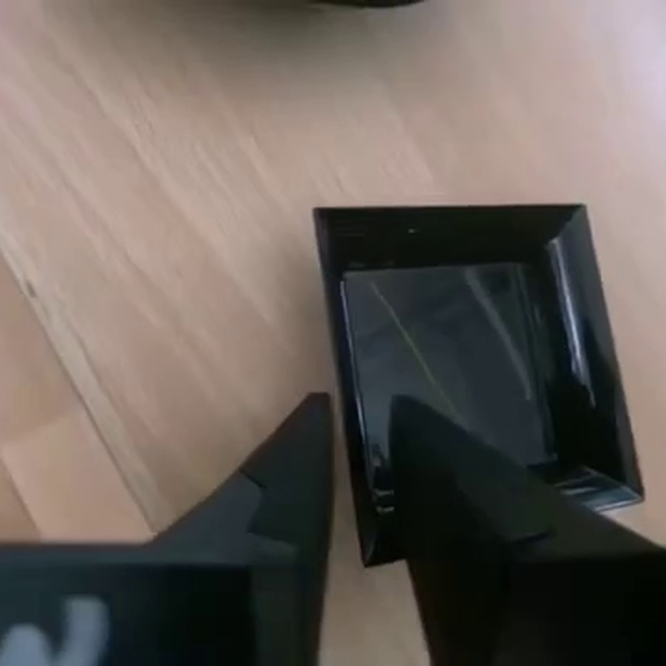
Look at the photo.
- finger-to-square plate at <472, 352> gap: 3 centimetres
